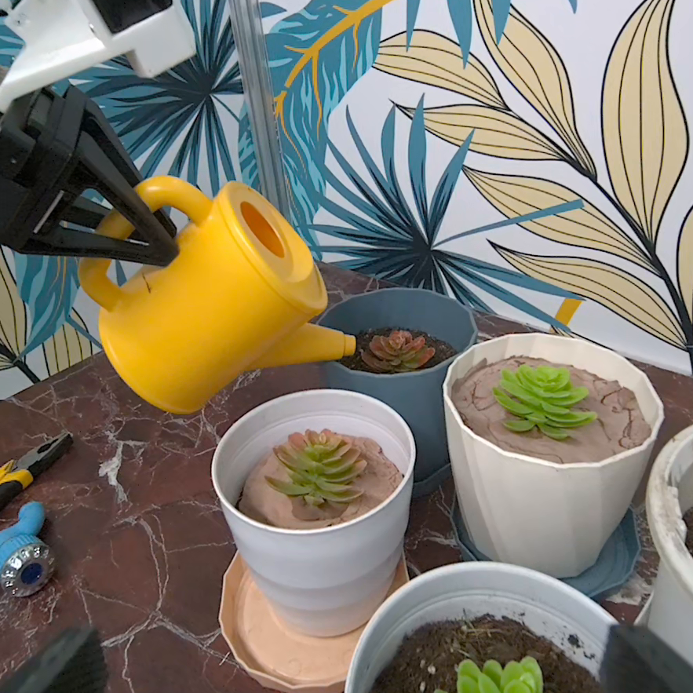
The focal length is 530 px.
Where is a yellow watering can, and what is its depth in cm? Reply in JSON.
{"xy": [213, 312], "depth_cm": 31.4}
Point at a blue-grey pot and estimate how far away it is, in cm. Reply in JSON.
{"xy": [425, 384], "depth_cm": 39.0}
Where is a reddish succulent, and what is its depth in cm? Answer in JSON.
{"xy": [397, 349], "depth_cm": 44.7}
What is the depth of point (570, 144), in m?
0.576
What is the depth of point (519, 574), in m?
0.258
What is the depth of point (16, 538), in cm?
42.7
